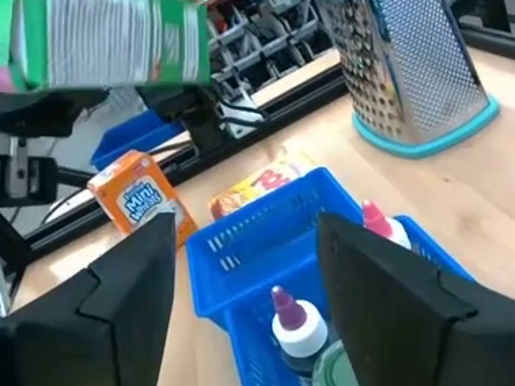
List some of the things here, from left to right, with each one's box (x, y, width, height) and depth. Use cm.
1. orange snack box: [88, 151, 109, 95], 49.6 cm
2. blue plastic bin: [186, 169, 175, 160], 43.8 cm
3. orange snack box: [209, 150, 108, 70], 48.1 cm

